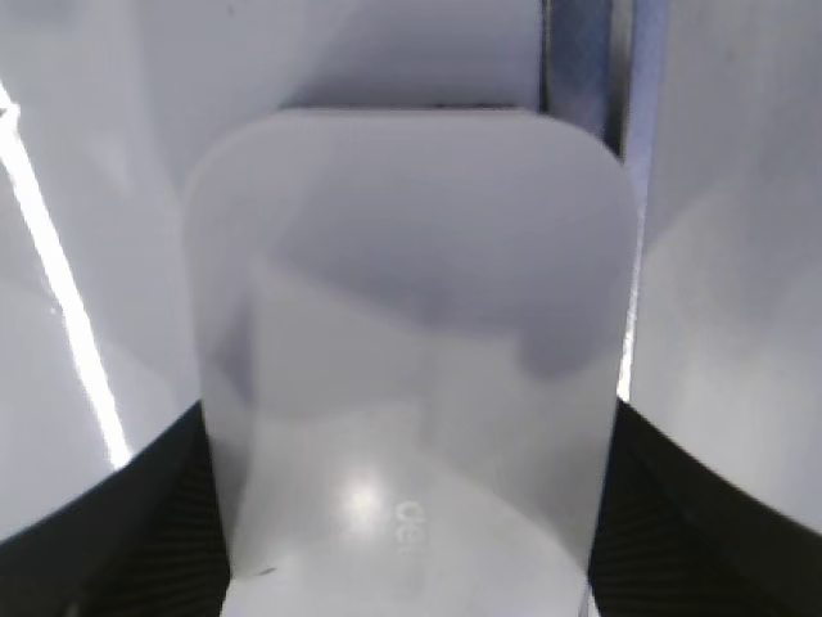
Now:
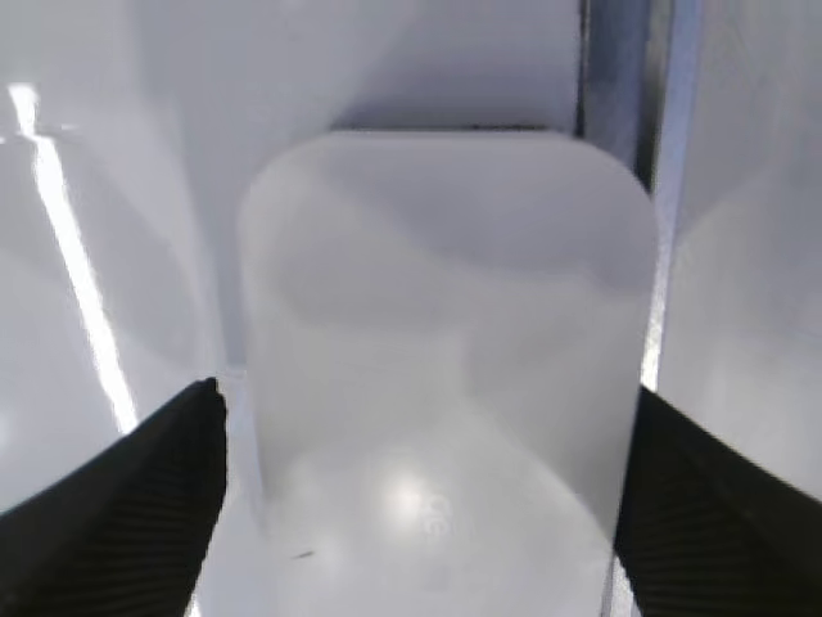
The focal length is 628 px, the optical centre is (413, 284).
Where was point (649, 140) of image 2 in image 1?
[615, 119]
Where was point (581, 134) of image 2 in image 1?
[546, 111]
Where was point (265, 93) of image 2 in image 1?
[211, 72]
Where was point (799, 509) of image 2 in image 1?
on the gripper
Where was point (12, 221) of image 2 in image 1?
out of view
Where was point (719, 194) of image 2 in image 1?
[689, 175]
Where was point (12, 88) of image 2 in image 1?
out of view
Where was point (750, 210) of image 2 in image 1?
[720, 190]
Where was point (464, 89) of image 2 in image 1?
[422, 66]
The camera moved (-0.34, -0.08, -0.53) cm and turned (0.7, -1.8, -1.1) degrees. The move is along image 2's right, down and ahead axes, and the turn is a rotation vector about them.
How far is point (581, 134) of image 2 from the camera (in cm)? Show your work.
Match in image 1: (546, 111)
Lens distortion: small
Without the rotation = (546, 111) rotated by (-0.7, 1.8, 1.1) degrees = (570, 121)
Disparity in y = 121 - 134 = -13 px
Pixels from centre = 121 - 284 = -163 px
Depth = (focal length * move down - pixels from centre * move ahead) / disparity = (628 * (-0.08) - (-163) * (-0.53)) / (-13) = (-50.24 - 86.39) / (-13) = -136.63 / (-13) = 10.5 cm
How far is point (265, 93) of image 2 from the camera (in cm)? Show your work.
Match in image 1: (211, 72)
Lens distortion: small
Without the rotation = (211, 72) rotated by (-0.7, 1.8, 1.1) degrees = (237, 79)
Disparity in x = 237 - 265 = -28 px
Pixels from centre = 237 - 413 = -176 px
Depth = (focal length * move right - pixels from centre * move ahead) / disparity = (628 * (-0.34) - (-176) * (-0.53)) / (-28) = (-213.52 - 93.28) / (-28) = -306.8 / (-28) = 11.0 cm
